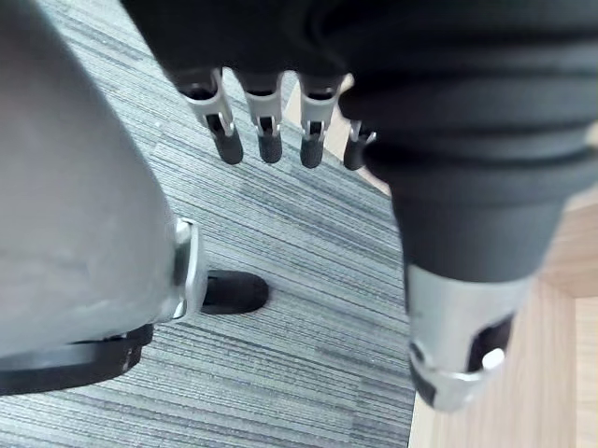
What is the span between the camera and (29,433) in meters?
0.332

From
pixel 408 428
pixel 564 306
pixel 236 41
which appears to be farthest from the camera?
pixel 564 306

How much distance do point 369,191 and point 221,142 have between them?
1.619 ft

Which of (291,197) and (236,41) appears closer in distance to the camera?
(236,41)

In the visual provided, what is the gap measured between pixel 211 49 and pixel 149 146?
48.4 centimetres

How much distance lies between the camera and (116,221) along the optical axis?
0.304ft

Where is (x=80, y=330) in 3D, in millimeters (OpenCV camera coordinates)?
(-85, 38, 106)

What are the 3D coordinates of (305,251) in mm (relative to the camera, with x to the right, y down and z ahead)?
(-2, 37, 516)

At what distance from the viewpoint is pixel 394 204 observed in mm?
54

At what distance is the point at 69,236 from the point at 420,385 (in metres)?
0.097

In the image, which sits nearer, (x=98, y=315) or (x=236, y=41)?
(x=236, y=41)

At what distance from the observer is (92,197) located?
79 mm

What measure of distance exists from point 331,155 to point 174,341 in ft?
1.437

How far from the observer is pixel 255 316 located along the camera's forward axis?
17.98 inches

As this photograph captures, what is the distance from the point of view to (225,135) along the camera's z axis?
13.8cm

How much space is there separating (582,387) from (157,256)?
0.805m

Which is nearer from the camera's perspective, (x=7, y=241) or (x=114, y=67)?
(x=7, y=241)

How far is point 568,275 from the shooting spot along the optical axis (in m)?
0.544

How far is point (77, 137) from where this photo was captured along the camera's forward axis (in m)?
0.068

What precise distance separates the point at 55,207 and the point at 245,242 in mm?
416

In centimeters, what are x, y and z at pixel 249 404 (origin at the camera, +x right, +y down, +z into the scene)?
(-8.4, 26.1, 42.3)

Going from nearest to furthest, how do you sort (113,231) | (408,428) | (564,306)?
(113,231) < (408,428) < (564,306)

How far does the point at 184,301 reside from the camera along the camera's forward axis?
0.205 m
